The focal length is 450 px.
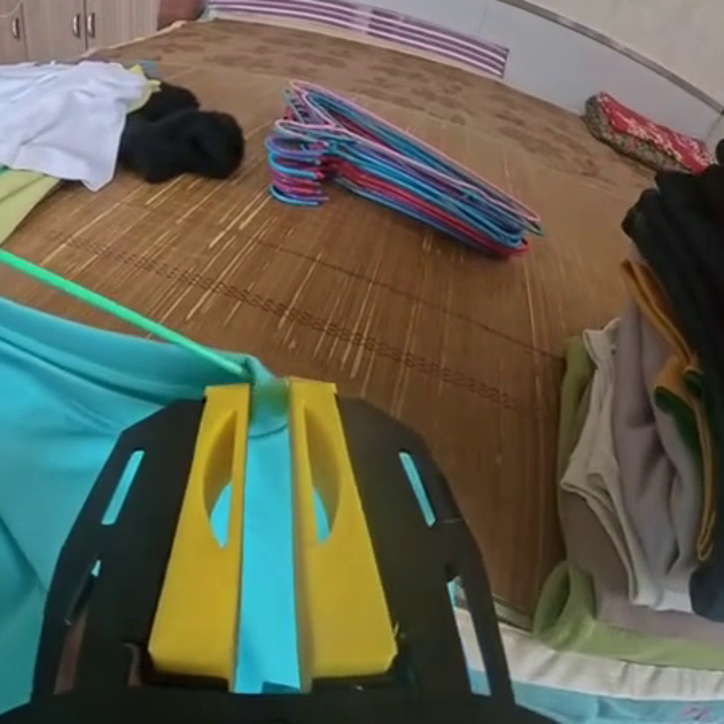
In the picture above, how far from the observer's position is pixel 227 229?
0.533 metres

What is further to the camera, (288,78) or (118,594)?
(288,78)

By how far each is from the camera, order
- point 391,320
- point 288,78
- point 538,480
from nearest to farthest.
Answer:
point 538,480, point 391,320, point 288,78

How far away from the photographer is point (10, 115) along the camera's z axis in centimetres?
44.2

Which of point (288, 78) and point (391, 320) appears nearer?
point (391, 320)

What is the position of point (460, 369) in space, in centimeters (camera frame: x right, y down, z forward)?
(10.5, 0.7, 47.3)

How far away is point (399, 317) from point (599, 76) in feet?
7.160

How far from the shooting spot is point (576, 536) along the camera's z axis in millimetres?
330

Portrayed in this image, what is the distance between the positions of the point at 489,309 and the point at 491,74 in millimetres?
1928

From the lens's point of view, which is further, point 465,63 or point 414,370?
point 465,63

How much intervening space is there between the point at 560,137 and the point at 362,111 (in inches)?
42.89

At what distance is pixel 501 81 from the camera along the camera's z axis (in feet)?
6.275

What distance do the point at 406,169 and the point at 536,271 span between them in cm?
25.4

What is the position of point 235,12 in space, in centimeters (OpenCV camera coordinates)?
(-55.4, -179.9, 184.1)

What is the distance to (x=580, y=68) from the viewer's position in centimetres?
180.8

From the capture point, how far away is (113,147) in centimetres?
55.7

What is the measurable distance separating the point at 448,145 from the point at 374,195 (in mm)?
438

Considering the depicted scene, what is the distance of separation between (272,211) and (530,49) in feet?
6.574

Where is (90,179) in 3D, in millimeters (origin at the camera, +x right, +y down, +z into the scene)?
(-367, -264, 522)

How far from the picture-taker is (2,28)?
1489 millimetres

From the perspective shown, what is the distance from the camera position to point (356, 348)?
448 millimetres

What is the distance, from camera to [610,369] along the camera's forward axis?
0.431 m

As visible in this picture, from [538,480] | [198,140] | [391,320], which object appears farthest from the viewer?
[198,140]
